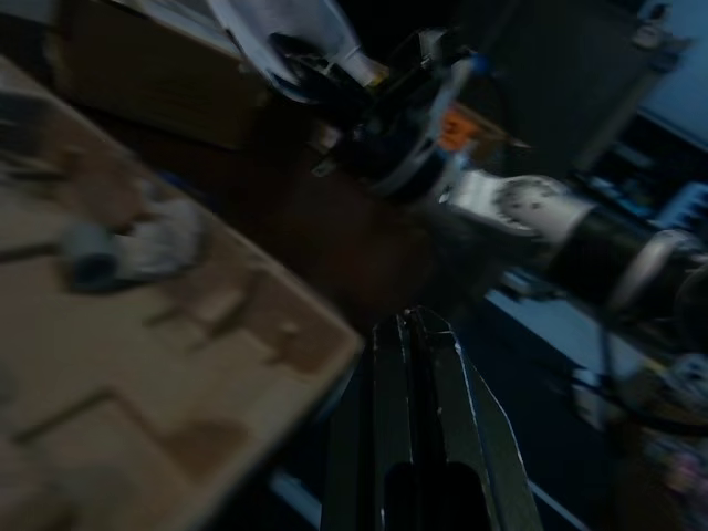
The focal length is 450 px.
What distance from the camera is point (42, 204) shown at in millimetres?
279

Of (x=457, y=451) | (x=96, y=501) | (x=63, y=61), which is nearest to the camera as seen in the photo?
(x=457, y=451)

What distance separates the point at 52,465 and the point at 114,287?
4.31 inches

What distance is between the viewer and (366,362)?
8.6cm

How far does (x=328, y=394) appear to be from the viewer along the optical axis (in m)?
0.25

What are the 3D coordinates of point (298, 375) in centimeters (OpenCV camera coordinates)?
(-3.8, 7.1, 27.9)

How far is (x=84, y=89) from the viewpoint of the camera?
1.491ft

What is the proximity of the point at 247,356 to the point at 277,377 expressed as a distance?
2.2 cm

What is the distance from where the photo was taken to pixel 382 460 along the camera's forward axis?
6.5 cm

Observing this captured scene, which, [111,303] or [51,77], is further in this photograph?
[51,77]

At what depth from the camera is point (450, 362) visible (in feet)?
0.26

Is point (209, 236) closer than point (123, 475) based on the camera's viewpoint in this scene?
No

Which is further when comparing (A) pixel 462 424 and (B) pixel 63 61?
(B) pixel 63 61

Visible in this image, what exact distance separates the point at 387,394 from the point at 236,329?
221 mm

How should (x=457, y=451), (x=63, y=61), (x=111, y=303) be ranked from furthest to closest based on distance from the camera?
(x=63, y=61) → (x=111, y=303) → (x=457, y=451)

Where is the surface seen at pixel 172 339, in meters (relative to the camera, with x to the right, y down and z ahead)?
(-0.103, 0.043, 0.245)

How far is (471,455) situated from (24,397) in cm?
19.0

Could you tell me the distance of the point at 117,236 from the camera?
0.27 metres

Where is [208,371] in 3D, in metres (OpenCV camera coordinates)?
(-0.081, 0.059, 0.241)

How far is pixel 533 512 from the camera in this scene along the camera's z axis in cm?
6.1

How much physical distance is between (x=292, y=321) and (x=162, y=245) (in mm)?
97

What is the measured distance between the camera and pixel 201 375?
236 millimetres

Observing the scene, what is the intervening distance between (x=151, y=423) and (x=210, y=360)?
0.05m
